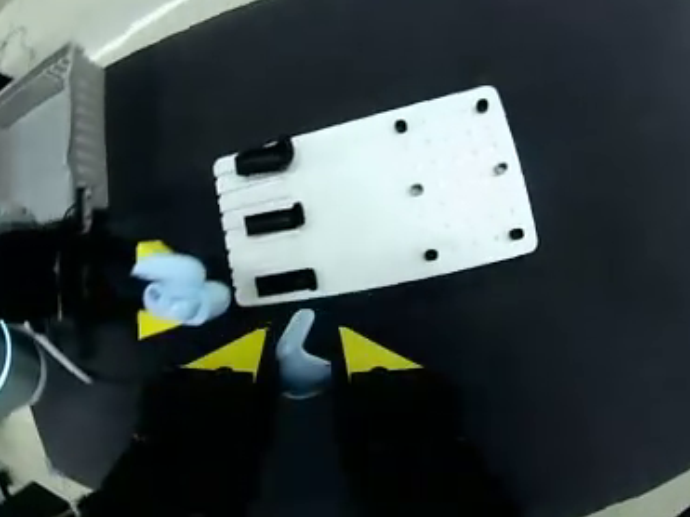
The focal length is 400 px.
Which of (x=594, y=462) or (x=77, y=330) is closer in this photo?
(x=594, y=462)

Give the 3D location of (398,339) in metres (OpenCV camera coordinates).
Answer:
(0.051, 0.078, 0.368)

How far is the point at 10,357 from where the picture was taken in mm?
295

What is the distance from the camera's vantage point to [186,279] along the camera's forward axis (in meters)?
0.213

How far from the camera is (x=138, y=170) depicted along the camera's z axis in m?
0.425

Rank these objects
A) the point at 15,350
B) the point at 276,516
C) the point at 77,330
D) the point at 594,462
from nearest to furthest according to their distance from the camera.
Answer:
the point at 15,350, the point at 594,462, the point at 276,516, the point at 77,330

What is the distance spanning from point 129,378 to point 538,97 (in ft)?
1.880

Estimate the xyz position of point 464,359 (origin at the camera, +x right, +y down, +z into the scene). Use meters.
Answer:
(0.113, 0.099, 0.357)

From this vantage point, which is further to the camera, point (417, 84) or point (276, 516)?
point (276, 516)

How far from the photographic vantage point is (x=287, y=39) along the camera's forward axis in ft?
1.227

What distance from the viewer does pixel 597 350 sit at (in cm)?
32.7

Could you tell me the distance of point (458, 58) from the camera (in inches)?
13.29

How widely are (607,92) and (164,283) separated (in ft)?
1.385

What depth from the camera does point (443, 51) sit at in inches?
13.38

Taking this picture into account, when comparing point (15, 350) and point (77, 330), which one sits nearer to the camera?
point (15, 350)

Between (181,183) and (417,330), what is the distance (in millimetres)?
296

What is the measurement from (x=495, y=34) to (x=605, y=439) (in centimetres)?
44.6

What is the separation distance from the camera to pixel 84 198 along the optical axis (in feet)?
0.806

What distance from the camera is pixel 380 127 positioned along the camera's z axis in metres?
0.353

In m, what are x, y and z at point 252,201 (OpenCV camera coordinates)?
(-0.093, -0.056, 0.385)

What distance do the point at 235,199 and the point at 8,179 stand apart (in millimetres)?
502

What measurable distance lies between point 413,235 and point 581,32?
0.281m

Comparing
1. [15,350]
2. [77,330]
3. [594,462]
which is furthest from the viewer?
[77,330]
